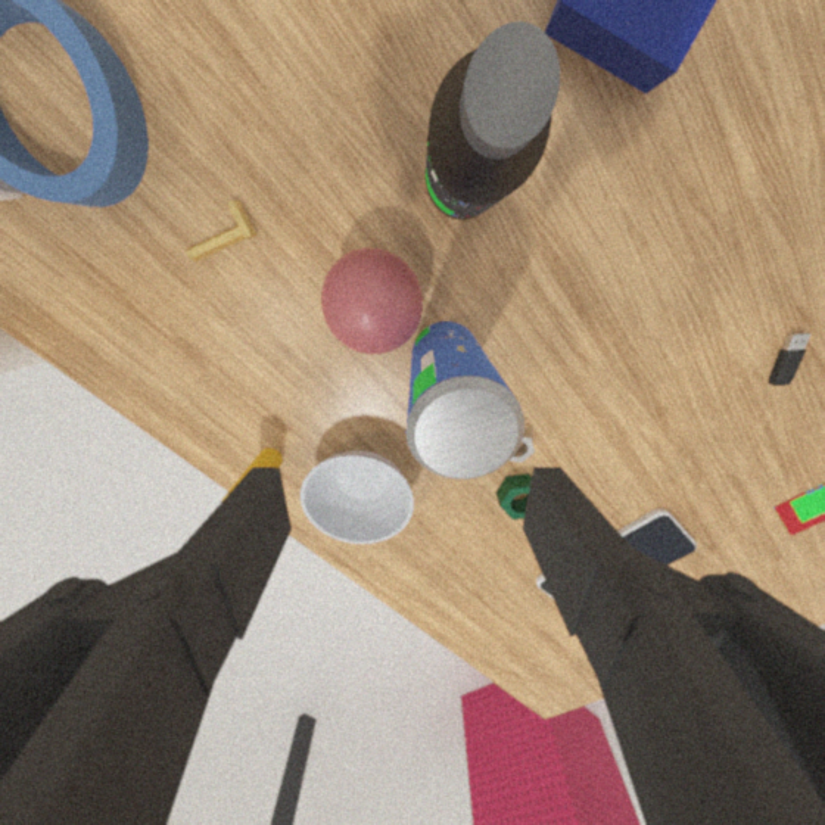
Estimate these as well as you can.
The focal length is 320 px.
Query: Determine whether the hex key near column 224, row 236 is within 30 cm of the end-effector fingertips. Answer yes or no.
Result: yes
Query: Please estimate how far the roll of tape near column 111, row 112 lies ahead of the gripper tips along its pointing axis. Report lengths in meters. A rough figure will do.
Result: 0.16 m
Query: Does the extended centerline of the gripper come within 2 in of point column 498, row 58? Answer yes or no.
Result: no
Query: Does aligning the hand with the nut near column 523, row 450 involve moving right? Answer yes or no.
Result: yes
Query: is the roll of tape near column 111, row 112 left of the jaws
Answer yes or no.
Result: yes
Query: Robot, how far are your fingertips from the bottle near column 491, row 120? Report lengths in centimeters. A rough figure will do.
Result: 13 cm
